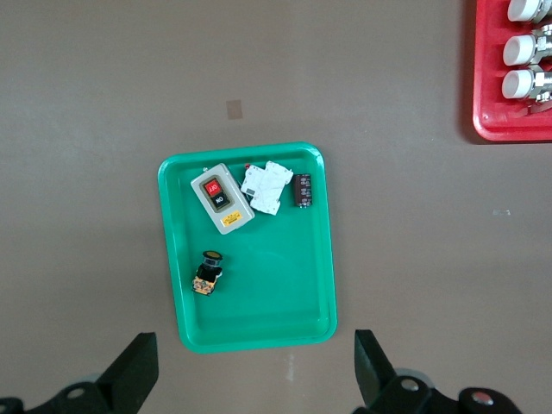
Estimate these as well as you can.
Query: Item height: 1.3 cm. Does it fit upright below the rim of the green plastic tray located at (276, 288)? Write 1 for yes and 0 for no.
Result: 1
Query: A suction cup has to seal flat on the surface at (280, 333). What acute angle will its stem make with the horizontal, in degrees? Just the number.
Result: 39
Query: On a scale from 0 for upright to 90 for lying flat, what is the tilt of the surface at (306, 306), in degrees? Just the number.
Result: 89
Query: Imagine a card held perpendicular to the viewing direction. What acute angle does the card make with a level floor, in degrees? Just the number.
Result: 7
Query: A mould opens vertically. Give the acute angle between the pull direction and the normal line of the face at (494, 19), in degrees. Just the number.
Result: 5
